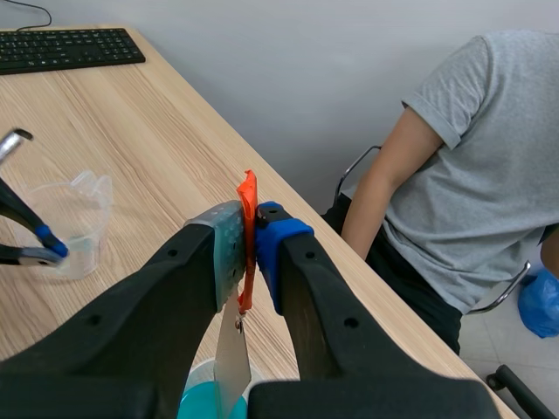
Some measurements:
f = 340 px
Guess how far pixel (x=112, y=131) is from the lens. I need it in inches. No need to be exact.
23
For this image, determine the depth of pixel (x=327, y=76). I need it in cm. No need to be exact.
89
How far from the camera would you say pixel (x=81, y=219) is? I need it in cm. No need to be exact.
46
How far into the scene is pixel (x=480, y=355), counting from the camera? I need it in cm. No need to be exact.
137
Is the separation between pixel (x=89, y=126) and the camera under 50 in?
Yep.
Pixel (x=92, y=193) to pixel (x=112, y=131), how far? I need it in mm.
213
